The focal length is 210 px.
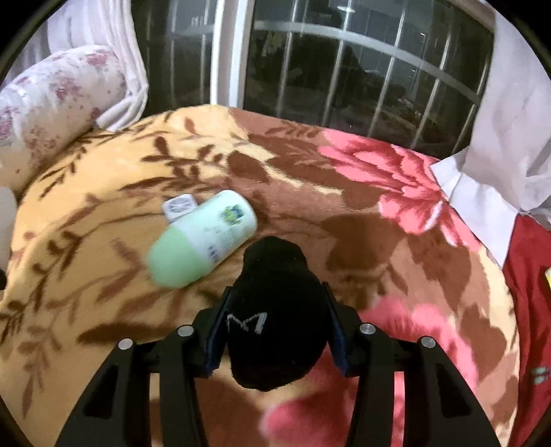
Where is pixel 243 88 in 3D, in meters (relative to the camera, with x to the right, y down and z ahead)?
(-0.064, -0.279, 0.318)

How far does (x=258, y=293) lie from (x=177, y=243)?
0.082 metres

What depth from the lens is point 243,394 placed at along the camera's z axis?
110 mm

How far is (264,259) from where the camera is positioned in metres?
0.109

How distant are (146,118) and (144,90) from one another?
0.071m

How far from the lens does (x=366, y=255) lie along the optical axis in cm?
19.2

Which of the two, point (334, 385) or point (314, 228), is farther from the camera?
point (314, 228)

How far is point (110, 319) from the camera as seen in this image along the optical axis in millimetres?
121

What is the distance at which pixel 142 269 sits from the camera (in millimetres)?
153

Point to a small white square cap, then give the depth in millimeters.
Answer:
(179, 206), 187 millimeters

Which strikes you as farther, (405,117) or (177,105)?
(177,105)

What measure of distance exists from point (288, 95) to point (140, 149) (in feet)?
1.102

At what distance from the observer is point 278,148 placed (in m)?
0.291

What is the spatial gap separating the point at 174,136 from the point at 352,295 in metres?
0.345

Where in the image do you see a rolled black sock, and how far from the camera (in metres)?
[276, 309], 0.078 metres

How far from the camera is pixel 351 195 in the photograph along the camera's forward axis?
0.242 meters

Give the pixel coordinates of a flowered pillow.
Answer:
[52,100]

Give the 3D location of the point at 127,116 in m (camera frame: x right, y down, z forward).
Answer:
(-0.346, -0.280, 0.332)

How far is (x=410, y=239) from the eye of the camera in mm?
211

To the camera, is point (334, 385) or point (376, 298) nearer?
point (334, 385)
